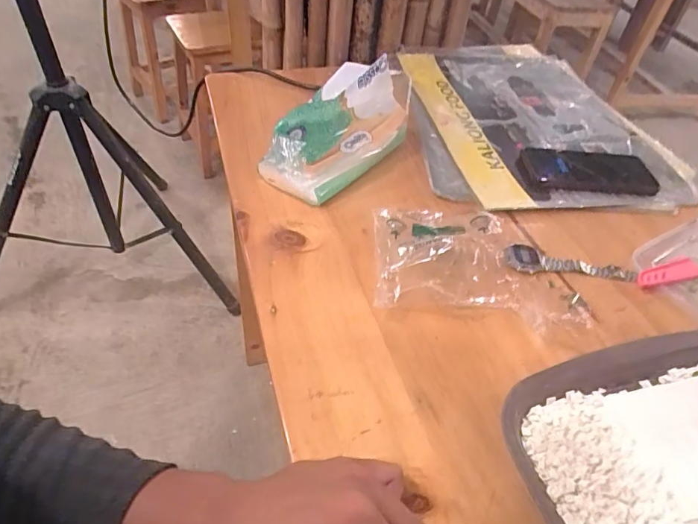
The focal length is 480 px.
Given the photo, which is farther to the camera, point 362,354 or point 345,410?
point 362,354

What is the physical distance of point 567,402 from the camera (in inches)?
14.47

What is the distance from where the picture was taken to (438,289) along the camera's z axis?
0.421m

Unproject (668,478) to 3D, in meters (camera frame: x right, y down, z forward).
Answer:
(0.212, 0.144, 0.315)

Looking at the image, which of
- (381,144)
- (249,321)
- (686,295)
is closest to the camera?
(686,295)

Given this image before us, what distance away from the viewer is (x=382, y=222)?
50.1 centimetres

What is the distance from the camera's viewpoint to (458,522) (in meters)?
0.310

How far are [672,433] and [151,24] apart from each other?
2729 millimetres

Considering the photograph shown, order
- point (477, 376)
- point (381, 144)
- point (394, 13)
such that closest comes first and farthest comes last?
point (477, 376) < point (381, 144) < point (394, 13)

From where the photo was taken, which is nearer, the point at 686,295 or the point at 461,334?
the point at 461,334

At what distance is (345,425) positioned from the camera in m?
0.353

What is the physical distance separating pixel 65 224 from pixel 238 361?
947 millimetres

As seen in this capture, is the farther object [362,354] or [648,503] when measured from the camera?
[362,354]

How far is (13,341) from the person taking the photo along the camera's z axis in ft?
4.354

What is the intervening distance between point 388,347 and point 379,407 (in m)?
0.058

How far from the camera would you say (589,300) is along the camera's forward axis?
1.527 ft

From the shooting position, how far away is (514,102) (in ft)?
2.487

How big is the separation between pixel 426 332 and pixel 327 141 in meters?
0.274

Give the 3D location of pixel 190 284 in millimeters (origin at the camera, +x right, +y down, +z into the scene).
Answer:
(-481, 69, 1444)

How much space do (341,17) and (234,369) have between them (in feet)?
2.774

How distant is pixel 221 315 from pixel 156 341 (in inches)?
7.44

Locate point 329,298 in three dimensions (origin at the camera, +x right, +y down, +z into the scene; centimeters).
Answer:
(-1.8, 3.4, 44.4)

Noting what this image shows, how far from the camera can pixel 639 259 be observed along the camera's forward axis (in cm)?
51.7
